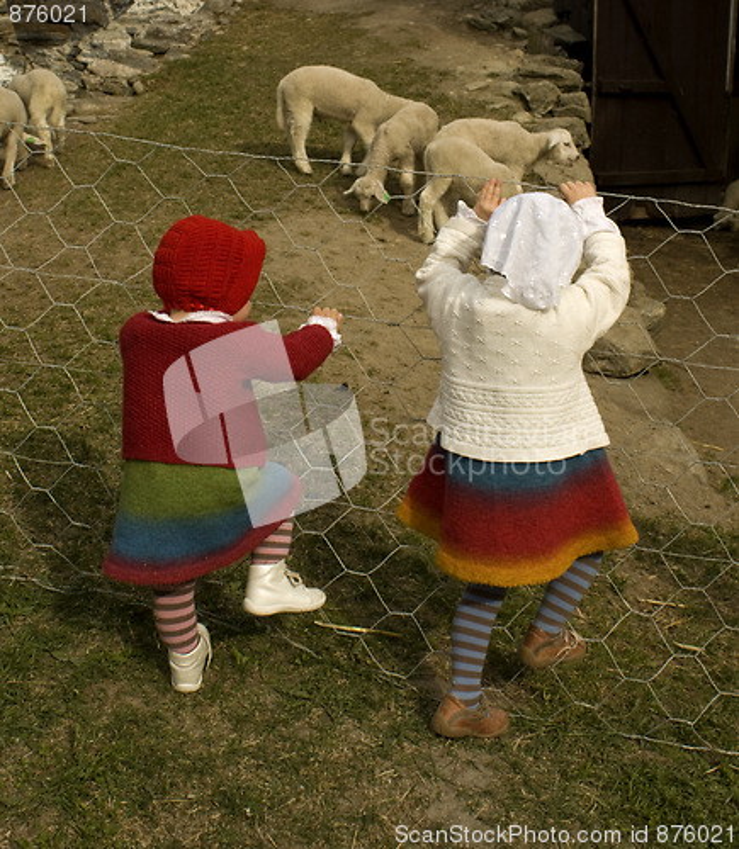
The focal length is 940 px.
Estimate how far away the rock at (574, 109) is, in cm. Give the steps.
Opposite edges: (554, 107), (591, 107)
True size: about 29.1 cm
Apparent size = 591 - 554 = 37 px
Distance = focal length * true size / apparent size = 940 * 29.1 / 37 = 739.3 cm
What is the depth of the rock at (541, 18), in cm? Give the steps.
Opposite edges: (521, 22), (557, 17)
True size: about 34.6 cm
Apparent size = sqrt((557 - 521)^2 + (22 - 17)^2) = 36 px
Distance = focal length * true size / apparent size = 940 * 34.6 / 36 = 903.4 cm
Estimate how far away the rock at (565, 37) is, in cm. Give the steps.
Opposite edges: (543, 31), (586, 44)
True size: about 40.0 cm
Apparent size = sqrt((586 - 543)^2 + (44 - 31)^2) = 45 px
Distance = focal length * true size / apparent size = 940 * 40.0 / 45 = 835.6 cm
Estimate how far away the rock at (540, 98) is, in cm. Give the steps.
Opposite edges: (514, 94), (561, 94)
True size: about 37.2 cm
Apparent size = 561 - 514 = 47 px
Distance = focal length * true size / apparent size = 940 * 37.2 / 47 = 744.0 cm
